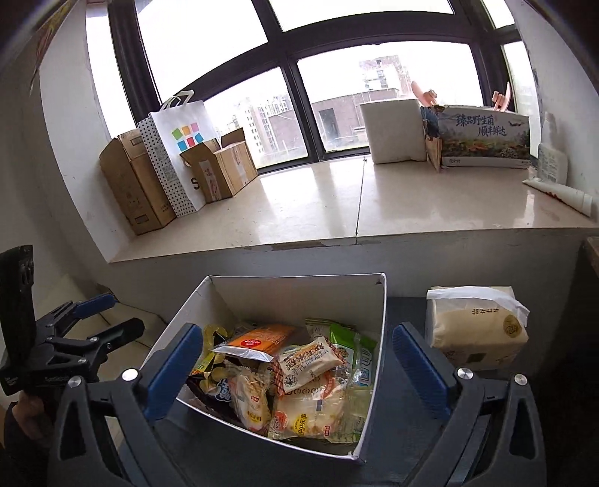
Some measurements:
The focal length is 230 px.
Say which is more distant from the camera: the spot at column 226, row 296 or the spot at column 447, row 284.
the spot at column 226, row 296

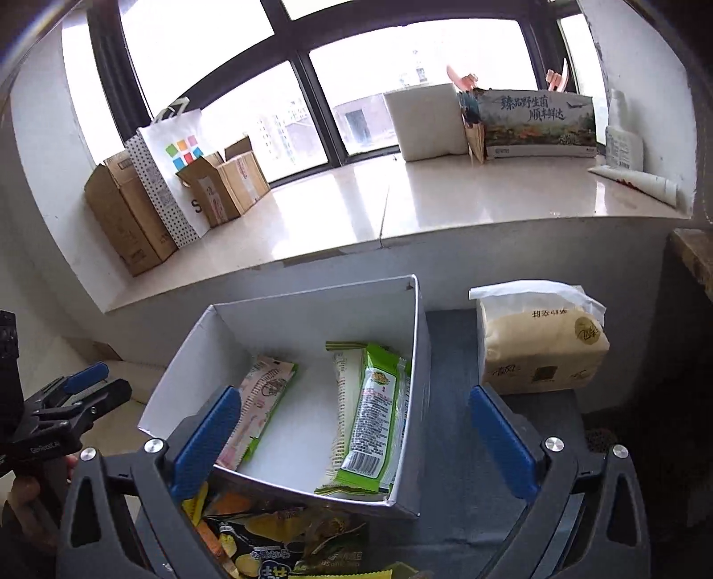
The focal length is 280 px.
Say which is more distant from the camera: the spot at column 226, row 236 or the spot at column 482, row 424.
the spot at column 226, row 236

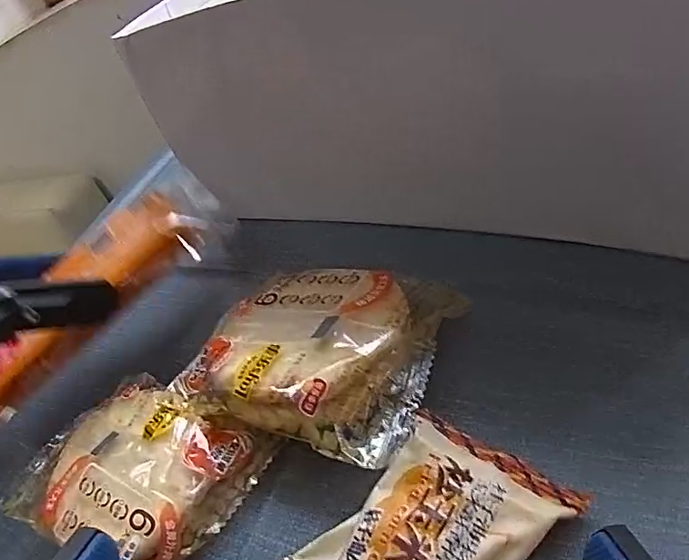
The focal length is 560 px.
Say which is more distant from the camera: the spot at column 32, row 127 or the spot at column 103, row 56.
the spot at column 32, row 127

